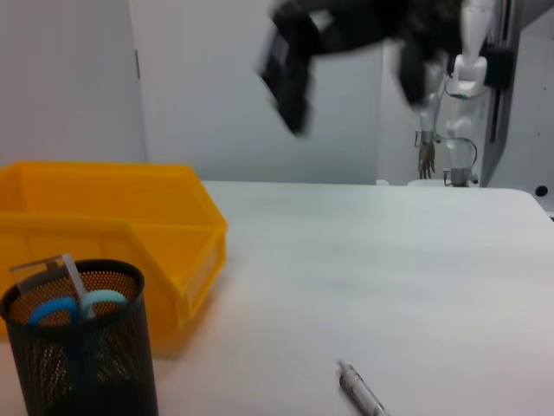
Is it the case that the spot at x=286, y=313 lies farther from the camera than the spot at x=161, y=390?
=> yes
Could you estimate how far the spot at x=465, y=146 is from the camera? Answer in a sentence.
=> The z-distance from the camera to the spot at x=465, y=146 is 178.4 cm.
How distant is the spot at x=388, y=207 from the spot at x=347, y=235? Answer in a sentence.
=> The spot at x=347, y=235 and the spot at x=388, y=207 are 11.3 cm apart.
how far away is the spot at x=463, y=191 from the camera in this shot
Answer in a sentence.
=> The spot at x=463, y=191 lies at roughly 77.8 cm from the camera.
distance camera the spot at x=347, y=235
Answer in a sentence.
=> The distance between the lens and the spot at x=347, y=235 is 64.2 cm.
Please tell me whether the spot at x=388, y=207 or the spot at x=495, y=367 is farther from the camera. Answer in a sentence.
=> Measured from the camera, the farther of the spot at x=388, y=207 and the spot at x=495, y=367 is the spot at x=388, y=207.
